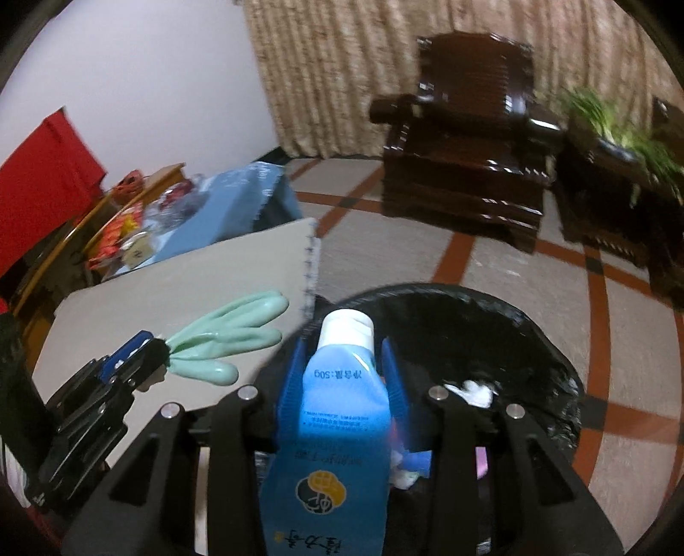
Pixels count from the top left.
In this photo, of the blue white-capped tube at (337, 411) and the black-lined trash bin at (534, 342), the one closer to the camera is the blue white-capped tube.
In this photo, of the spot at pixel (405, 258) and the spot at pixel (246, 289), the one closer to the camera is the spot at pixel (246, 289).
In this photo, of the spot at pixel (219, 106) and the spot at pixel (210, 310), the one closer to the camera is the spot at pixel (210, 310).
In this photo, of the spot at pixel (146, 183) and the spot at pixel (468, 211), the one closer to the camera is the spot at pixel (468, 211).
Relative to the camera, the spot at pixel (494, 126) sits at a depth of 1104 mm.
The vector from the blue white-capped tube at (337, 411) to the black-lined trash bin at (534, 342) has a length of 248 mm.
